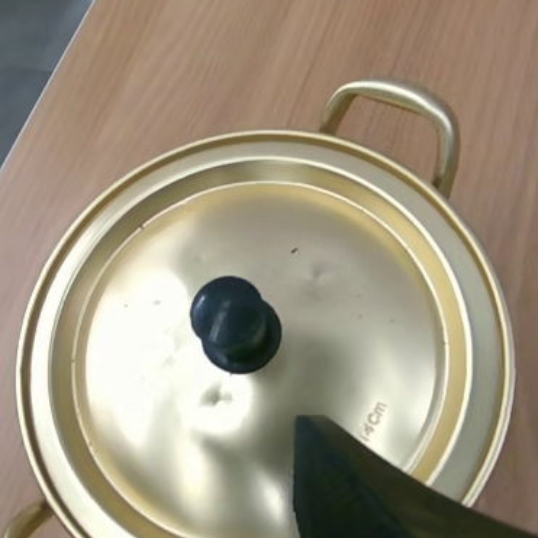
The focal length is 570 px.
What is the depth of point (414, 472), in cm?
16.7
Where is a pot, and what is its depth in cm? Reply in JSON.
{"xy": [42, 386], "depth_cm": 20.8}
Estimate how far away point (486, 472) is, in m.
0.164
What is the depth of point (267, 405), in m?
0.183
